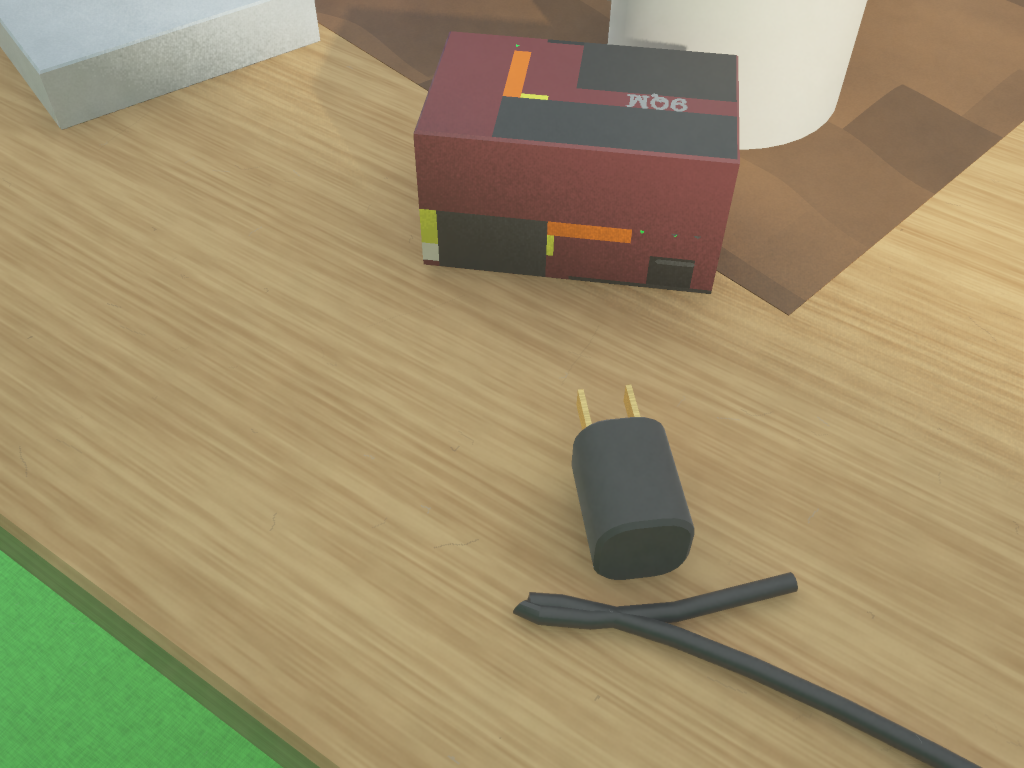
Which is nearer to us in this shot, the charger @ (630,494) or the box @ (578,160)? the charger
depth of pixel (428,182) roughly 28.5 cm
Please tell me whether pixel (432,161) or pixel (812,101) is farther from the camera. pixel (812,101)
How far is pixel (564,506) to the charger @ (630,494)? roughly 3.1 cm
Work out how far pixel (10,418) is from the camera's viewpoint. roughly 27.0 cm
Pixel (564,506) is how far from the camera? roughly 25.2 cm
What depth does the camera see pixel (310,193) at? roughly 33.4 cm
